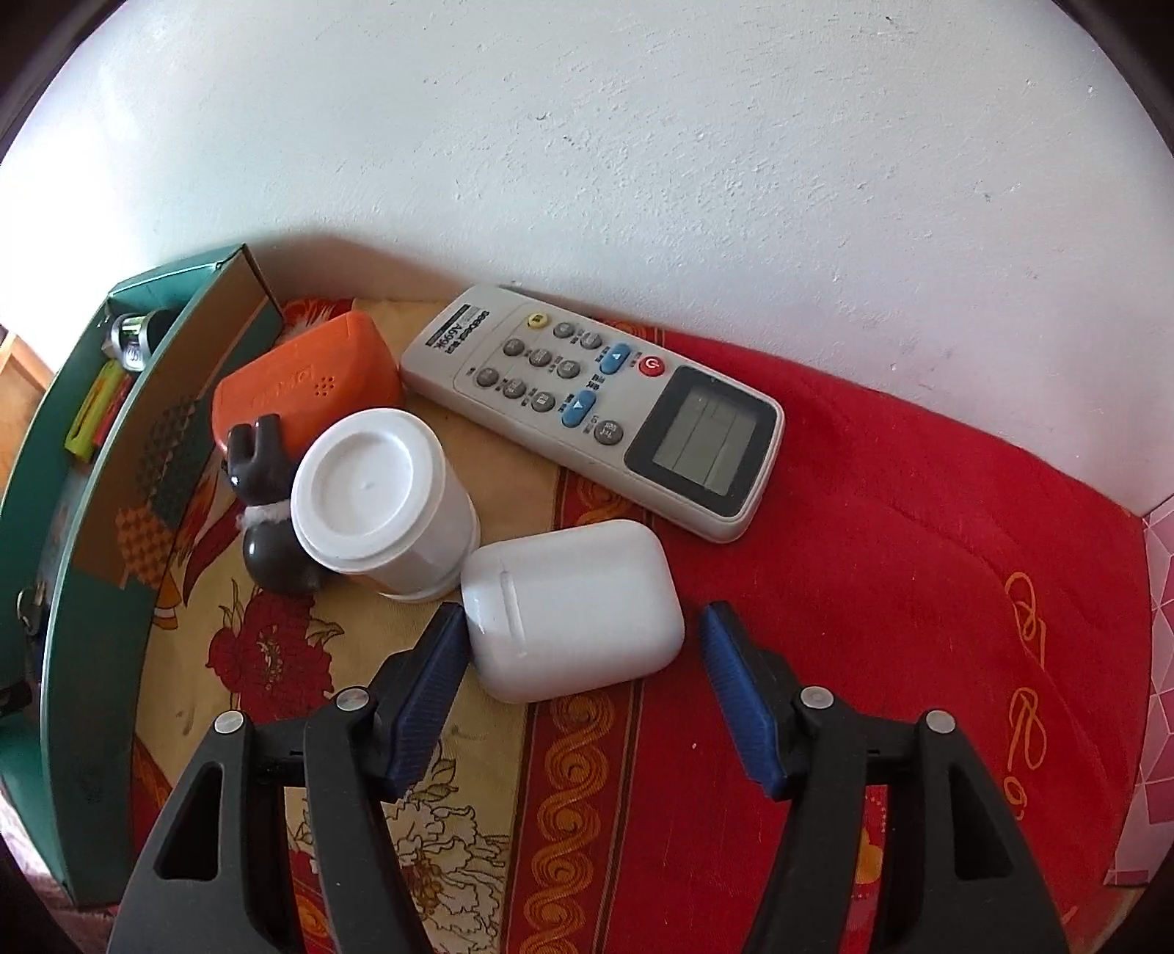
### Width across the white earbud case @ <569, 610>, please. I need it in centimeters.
5.4 cm or so.

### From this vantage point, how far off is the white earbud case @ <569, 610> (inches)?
Around 4.4 in.

